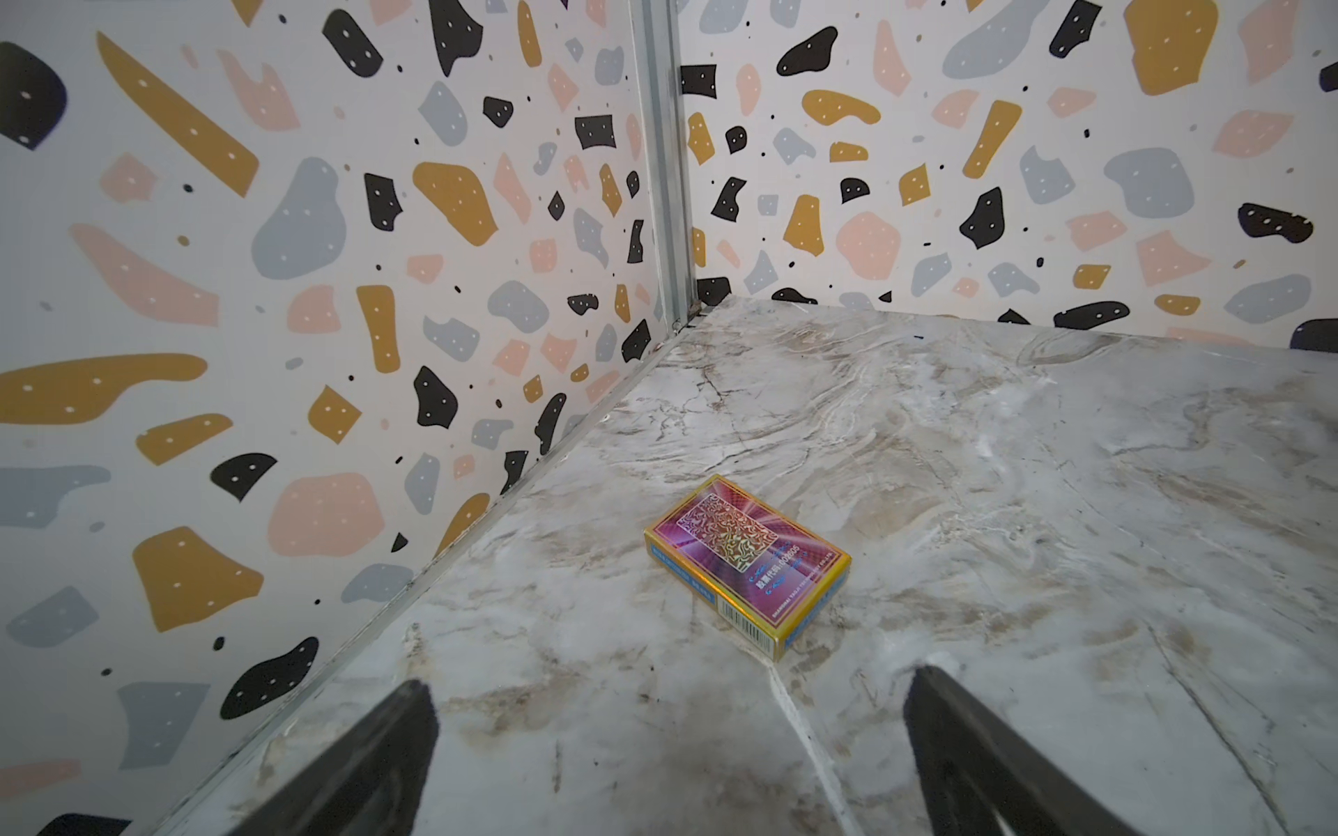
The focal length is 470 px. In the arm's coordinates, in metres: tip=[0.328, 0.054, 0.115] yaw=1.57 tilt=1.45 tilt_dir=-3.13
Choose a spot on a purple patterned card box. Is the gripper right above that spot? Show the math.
Purple patterned card box: at (746, 561)
Going straight down, the gripper lands: below the image
Error right in the image ~ 0.034 m
Error up in the image ~ 0.107 m
Image right, in the arm's axes = (cos(yaw), sin(yaw)) = (cos(1.57), sin(1.57)) = (0.001, 1.000)
Image up, in the arm's axes = (-sin(yaw), cos(yaw)) = (-1.000, 0.001)
Move = error right * image right + error up * image up = 0.034 * (0.001, 1.000) + 0.107 * (-1.000, 0.001) = (-0.107, 0.034) m
New position = tip + move = (0.328, 0.054) + (-0.107, 0.034) = (0.221, 0.088) m
Distance to move = sqrt((-0.107)**2 + 0.034**2) = 0.112 m
Lined up (within 0.02 m)? 0.112 >= 0.02, so no
